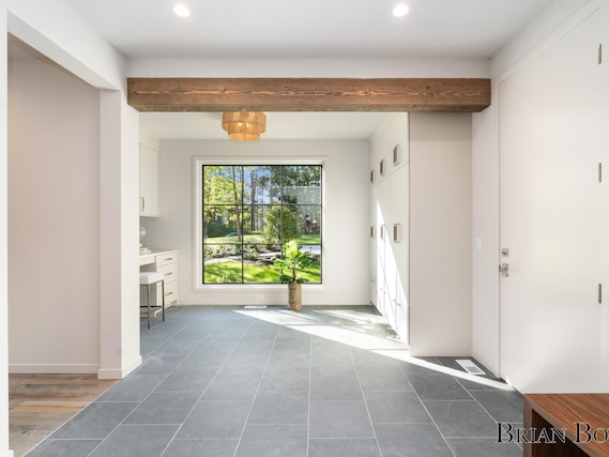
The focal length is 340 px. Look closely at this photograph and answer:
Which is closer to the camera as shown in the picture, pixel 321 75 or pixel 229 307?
pixel 321 75

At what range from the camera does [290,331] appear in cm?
431

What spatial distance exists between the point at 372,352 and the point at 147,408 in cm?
211

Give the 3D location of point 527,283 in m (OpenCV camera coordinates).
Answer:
(1.66, 0.41, 2.50)

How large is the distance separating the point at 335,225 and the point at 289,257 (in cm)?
95

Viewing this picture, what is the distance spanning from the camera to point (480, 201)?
3.18m

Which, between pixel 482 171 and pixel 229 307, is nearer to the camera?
pixel 482 171

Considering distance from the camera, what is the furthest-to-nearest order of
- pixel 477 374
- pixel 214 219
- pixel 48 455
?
1. pixel 214 219
2. pixel 477 374
3. pixel 48 455

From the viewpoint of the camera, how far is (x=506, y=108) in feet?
9.08

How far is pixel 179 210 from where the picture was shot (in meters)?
5.92

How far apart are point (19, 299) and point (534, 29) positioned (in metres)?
4.73

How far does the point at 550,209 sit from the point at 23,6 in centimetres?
342

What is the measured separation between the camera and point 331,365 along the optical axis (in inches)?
127

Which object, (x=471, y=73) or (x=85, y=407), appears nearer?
(x=85, y=407)

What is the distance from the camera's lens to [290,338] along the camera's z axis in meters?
4.02

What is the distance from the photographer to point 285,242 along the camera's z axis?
613cm

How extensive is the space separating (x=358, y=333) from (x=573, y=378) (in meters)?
2.41

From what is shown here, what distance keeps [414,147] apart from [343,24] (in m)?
1.36

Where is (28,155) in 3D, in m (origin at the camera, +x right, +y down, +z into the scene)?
(-2.44, -0.64, 3.14)

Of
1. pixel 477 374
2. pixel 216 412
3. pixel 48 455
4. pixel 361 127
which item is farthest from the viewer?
pixel 361 127

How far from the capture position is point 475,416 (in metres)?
2.30

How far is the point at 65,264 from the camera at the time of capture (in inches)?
123

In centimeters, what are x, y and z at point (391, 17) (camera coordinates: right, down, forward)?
(63, -152, 246)
